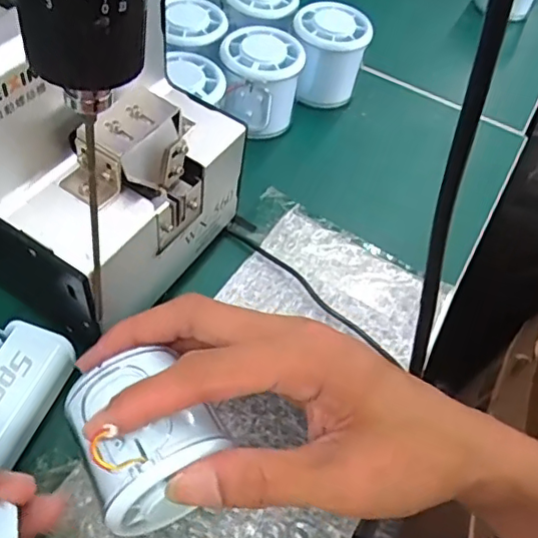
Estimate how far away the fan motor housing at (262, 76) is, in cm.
40.4
